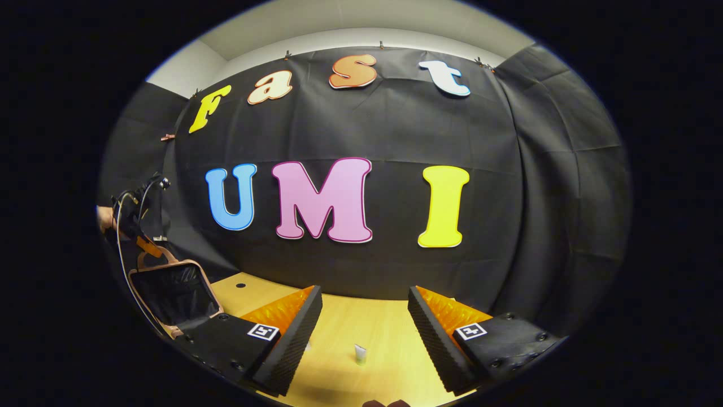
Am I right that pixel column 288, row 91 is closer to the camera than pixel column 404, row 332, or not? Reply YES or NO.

NO.

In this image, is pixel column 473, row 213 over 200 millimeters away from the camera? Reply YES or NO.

YES.

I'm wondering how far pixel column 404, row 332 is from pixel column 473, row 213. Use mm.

About 492 millimeters.

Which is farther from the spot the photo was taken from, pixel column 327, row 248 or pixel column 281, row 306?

Pixel column 327, row 248.

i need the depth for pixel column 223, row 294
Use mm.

About 557 millimeters.

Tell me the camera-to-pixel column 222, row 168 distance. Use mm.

About 606 millimeters.

